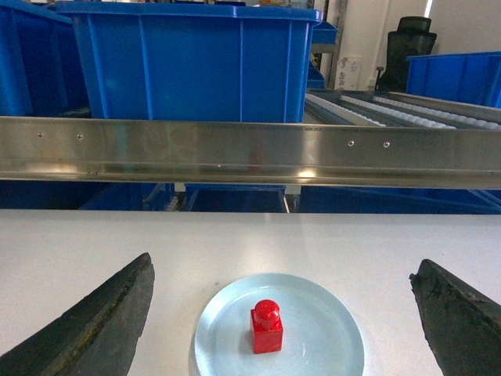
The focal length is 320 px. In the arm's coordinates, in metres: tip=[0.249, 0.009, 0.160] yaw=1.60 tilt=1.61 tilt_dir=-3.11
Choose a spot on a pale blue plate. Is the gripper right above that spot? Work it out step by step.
Pale blue plate: at (328, 337)
Spot straight below the gripper: below the image
Gap right in the image ≈ 0.077 m
Gap up in the image ≈ 0.162 m
Image right, in the arm's axes = (cos(yaw), sin(yaw)) = (cos(1.60), sin(1.60)) = (-0.029, 1.000)
Image up, in the arm's axes = (-sin(yaw), cos(yaw)) = (-1.000, -0.029)
Move = gap right * image right + gap up * image up = 0.077 * (-0.029, 1.000) + 0.162 * (-1.000, -0.029) = (-0.164, 0.072) m
Goal = tip + move = (0.249, 0.009) + (-0.164, 0.072) = (0.085, 0.081) m
Length of the move = sqrt((-0.164)^2 + 0.072^2) = 0.179 m
Lined up (within 0.02 m)? 0.179 >= 0.02, so no
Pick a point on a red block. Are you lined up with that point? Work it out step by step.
Red block: at (268, 327)
Spot straight below the gripper: below the image
Gap right in the image ≈ 0.006 m
Gap up in the image ≈ 0.145 m
Image right, in the arm's axes = (cos(yaw), sin(yaw)) = (cos(1.60), sin(1.60)) = (-0.029, 1.000)
Image up, in the arm's axes = (-sin(yaw), cos(yaw)) = (-1.000, -0.029)
Move = gap right * image right + gap up * image up = 0.006 * (-0.029, 1.000) + 0.145 * (-1.000, -0.029) = (-0.145, 0.002) m
Goal = tip + move = (0.249, 0.009) + (-0.145, 0.002) = (0.104, 0.011) m
Length of the move = sqrt((-0.145)^2 + 0.002^2) = 0.145 m
Lined up (within 0.02 m)? 0.145 >= 0.02, so no
